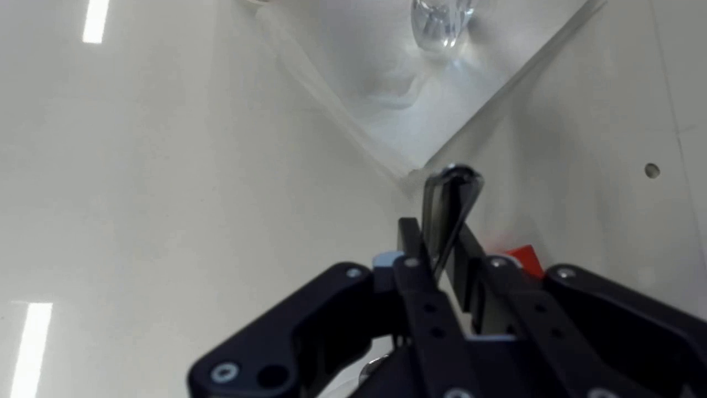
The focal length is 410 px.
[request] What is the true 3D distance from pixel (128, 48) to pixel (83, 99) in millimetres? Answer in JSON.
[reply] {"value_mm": 52}
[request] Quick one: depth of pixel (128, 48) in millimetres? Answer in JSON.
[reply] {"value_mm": 312}
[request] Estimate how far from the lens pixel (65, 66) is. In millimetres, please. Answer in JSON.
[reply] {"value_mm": 303}
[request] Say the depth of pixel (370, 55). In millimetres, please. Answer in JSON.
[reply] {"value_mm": 328}
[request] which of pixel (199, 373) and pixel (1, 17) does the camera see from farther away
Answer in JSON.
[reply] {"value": "pixel (1, 17)"}
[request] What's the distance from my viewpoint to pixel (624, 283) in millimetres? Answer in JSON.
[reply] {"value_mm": 317}
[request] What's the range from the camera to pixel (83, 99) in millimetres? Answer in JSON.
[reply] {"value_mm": 298}
